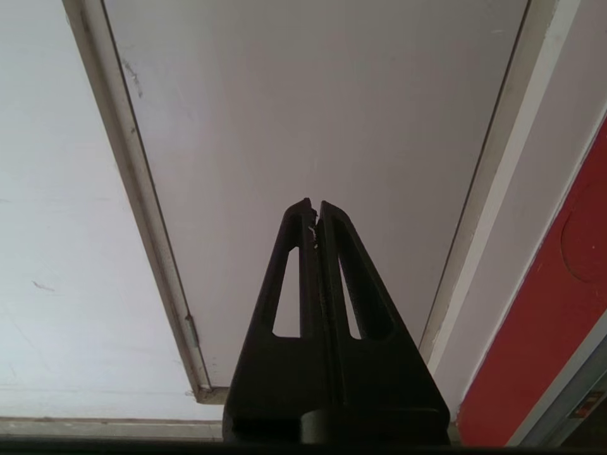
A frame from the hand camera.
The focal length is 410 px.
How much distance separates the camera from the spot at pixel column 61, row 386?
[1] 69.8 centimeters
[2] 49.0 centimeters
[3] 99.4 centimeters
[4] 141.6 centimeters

[3] 99.4 centimeters

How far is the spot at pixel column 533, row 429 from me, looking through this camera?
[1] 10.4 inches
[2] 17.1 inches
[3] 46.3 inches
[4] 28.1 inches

[4] 28.1 inches

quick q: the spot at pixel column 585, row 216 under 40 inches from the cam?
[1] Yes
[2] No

[1] Yes

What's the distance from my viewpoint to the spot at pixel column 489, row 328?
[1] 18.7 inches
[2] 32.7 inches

[2] 32.7 inches

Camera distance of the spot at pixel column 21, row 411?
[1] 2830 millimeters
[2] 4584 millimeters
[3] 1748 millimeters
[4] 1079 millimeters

[4] 1079 millimeters

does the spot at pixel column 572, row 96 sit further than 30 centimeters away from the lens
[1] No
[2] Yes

[2] Yes

